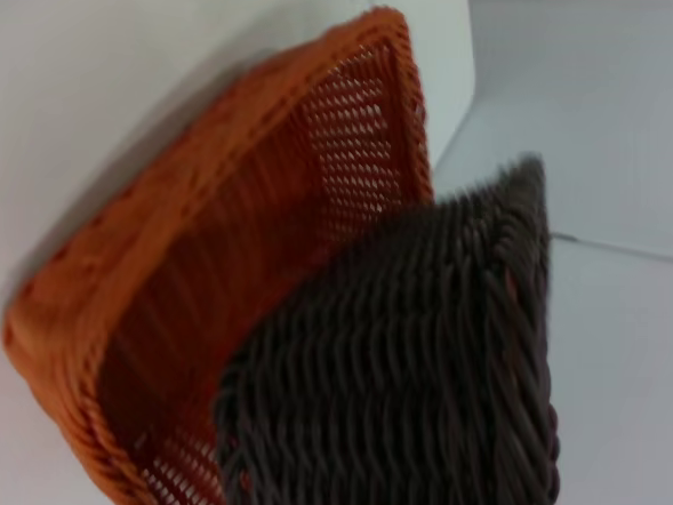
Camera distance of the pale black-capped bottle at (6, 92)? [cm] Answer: No pale black-capped bottle in view.
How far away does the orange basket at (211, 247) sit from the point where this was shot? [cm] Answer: 42 cm.
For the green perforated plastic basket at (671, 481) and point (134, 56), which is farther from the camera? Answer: Not in frame.
